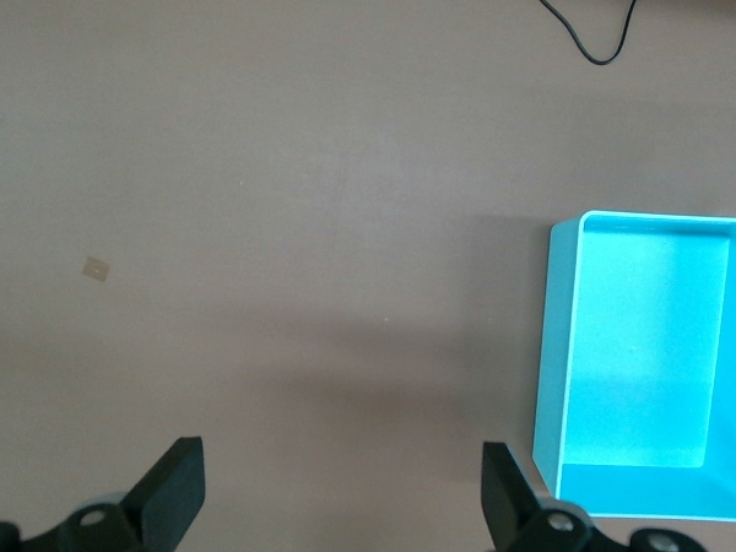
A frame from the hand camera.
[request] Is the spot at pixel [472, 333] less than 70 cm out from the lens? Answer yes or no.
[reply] yes
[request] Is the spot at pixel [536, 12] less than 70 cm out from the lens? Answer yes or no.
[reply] yes
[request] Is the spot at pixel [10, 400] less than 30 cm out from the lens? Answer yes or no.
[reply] no
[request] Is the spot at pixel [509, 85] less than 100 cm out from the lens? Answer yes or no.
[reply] yes
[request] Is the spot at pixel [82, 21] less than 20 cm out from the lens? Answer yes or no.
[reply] no
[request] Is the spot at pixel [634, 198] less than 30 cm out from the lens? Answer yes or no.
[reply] no
